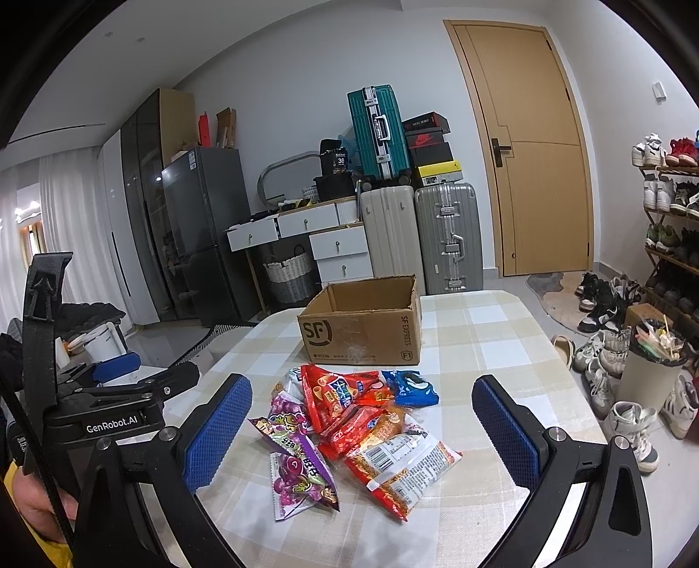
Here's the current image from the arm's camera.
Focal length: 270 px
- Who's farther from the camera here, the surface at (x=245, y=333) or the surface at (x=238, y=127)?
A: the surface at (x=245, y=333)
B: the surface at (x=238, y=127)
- B
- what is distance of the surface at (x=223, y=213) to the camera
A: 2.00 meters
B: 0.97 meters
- A
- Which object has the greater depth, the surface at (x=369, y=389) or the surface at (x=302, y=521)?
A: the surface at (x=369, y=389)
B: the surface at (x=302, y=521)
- A
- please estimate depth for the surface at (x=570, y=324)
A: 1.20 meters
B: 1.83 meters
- A
